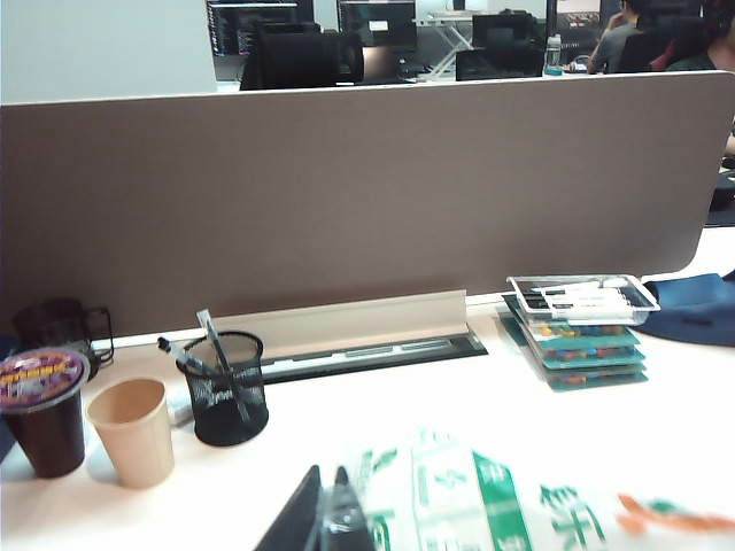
Of the paper cup seen at (132,431) and the spot at pixel (456,377), which is a longer way from the camera? Answer: the spot at pixel (456,377)
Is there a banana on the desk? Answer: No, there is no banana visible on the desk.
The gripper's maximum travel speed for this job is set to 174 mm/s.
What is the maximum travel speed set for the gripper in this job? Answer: 174 mm/s
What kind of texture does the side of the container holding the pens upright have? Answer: The side of the container has an open mesh texture.
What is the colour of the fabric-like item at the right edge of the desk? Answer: Dark blue
depth check: the spot at pixel (431,59) vs the dark lidded cup seen at (45,406), which is farther Answer: the spot at pixel (431,59)
Tell me the distance from the viewpoint to the spot at pixel (409,265). A rough figure will do. Say it as you would aloud. Answer: seventy-eight centimetres
Would you say the spot at pixel (443,379) is behind the spot at pixel (4,490), depth-wise, from the camera's view? Answer: yes
